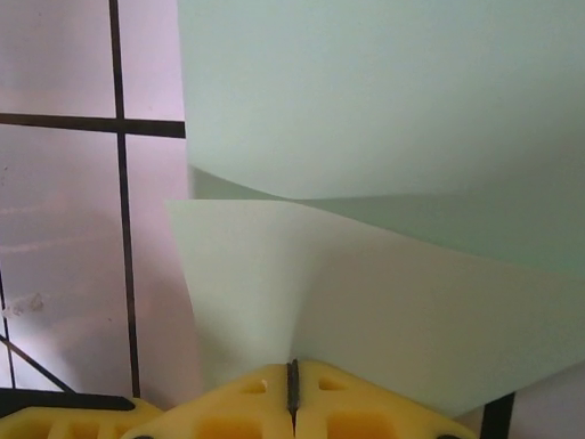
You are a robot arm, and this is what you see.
> Tell which is farther away: the surface at x=258, y=301 or the surface at x=404, y=123.
The surface at x=258, y=301.
> Any idea how far the surface at x=438, y=131 is from the surface at x=404, y=123?
~0.6 centimeters.
> Which is the far one, the surface at x=432, y=43 or the surface at x=22, y=204?
The surface at x=22, y=204.
> Could you estimate how far the surface at x=438, y=131 is from the camera?
~7.0 centimeters.
> How far apart, point to point, are the surface at x=258, y=301 and the surface at x=64, y=362?
~11.1 centimeters.
> What's the camera depth reading for the surface at x=441, y=9?
~6.7 centimeters.
> What depth would a depth sensor at the camera report for the surface at x=64, y=362?
~16.7 centimeters.
> Measure the straight-line distance from the surface at x=441, y=9 to the surface at x=22, y=204.
~16.1 centimeters.
